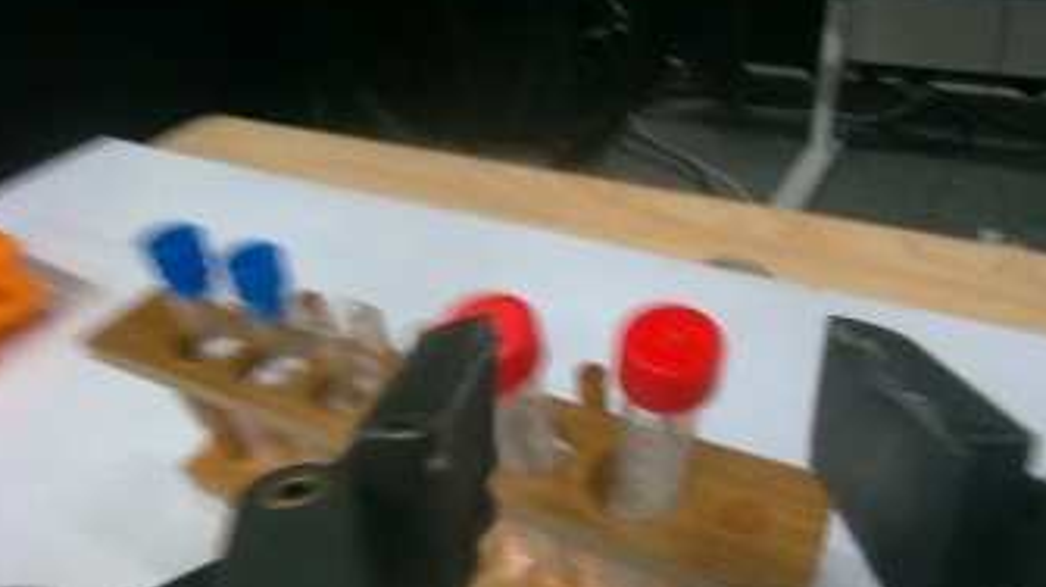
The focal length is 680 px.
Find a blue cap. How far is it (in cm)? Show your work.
Location: (257, 263)
Edge pixels: (254, 245), (263, 319)
Span in the image = sqrt((263 - 254)^2 + (319 - 245)^2) = 75 px
Real span: about 2.1 cm
Depth = focal length * real span / span in the image = 680 * 2.1 / 75 = 19.0 cm
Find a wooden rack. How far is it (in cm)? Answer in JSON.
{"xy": [725, 551], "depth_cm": 14.7}
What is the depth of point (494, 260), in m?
0.388
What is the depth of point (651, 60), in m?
2.043
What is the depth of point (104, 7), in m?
1.138
